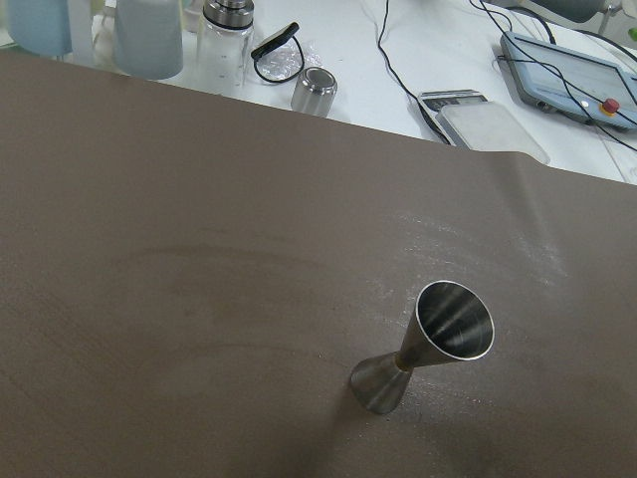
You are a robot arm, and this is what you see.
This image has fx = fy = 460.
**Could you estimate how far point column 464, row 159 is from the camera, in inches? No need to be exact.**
about 21in

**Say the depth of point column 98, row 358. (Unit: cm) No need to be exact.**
about 30cm

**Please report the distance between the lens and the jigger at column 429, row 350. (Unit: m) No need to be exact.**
about 0.25m

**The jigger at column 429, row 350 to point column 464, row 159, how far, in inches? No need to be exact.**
about 14in

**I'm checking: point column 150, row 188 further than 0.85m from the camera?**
no

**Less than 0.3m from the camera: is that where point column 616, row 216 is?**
no

